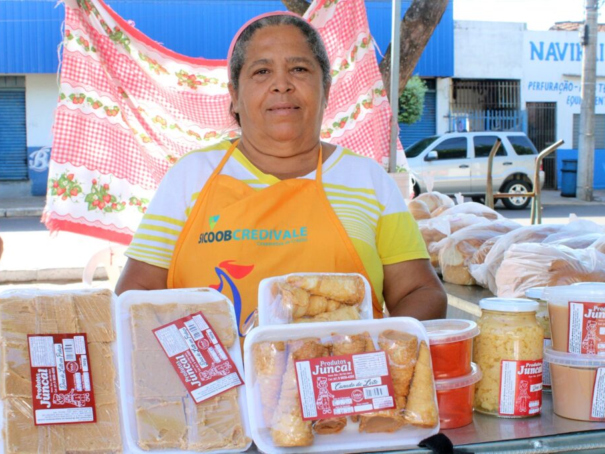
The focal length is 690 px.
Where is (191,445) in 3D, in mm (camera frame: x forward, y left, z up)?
(1376, 221, -433)

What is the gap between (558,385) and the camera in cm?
160

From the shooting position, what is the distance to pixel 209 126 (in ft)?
14.7

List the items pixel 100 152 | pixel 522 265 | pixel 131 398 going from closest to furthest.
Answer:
pixel 131 398, pixel 522 265, pixel 100 152

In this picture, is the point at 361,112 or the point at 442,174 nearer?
the point at 361,112

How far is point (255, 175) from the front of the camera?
2.20 meters

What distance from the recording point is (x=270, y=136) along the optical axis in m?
2.17

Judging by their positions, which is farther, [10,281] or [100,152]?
[10,281]

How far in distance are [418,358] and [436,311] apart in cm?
66

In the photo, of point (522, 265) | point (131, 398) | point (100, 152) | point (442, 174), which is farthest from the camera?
point (442, 174)

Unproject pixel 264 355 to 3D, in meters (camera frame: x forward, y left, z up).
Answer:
(1.40, 0.08, -0.26)

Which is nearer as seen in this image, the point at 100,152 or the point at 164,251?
the point at 164,251

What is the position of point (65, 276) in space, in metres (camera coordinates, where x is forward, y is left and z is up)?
(8.56, 2.92, -0.61)

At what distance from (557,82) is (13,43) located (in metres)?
15.3

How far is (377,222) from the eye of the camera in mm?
2184

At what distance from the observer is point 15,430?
4.46ft

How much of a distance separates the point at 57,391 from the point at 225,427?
34cm

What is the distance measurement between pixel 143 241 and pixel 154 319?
685 millimetres

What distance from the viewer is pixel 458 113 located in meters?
20.1

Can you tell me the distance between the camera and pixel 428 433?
55.7 inches

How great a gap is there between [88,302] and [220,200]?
71cm

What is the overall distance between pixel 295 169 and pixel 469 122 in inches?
726

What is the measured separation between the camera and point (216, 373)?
4.71ft
